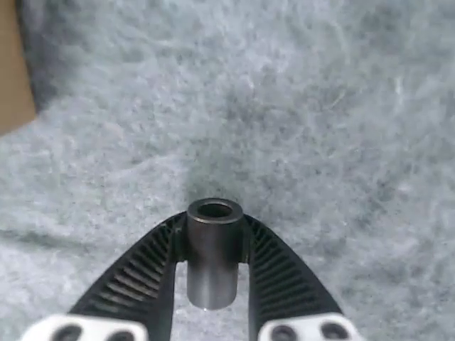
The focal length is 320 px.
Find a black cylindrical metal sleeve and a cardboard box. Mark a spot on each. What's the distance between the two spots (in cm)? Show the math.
Black cylindrical metal sleeve: pixel (215, 220), depth ≈ 10.4 cm
Cardboard box: pixel (18, 110), depth ≈ 10.1 cm
Gap across the image ≈ 7.1 cm
Depth gap = 10.4 - 10.1 = 0.3 cm
Total distance = √(gap across the image² + depth gap²) = √(7.1² + 0.3²) = 7.1 cm
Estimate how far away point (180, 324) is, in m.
0.145
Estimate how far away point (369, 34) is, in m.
0.101
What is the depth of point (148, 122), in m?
0.114
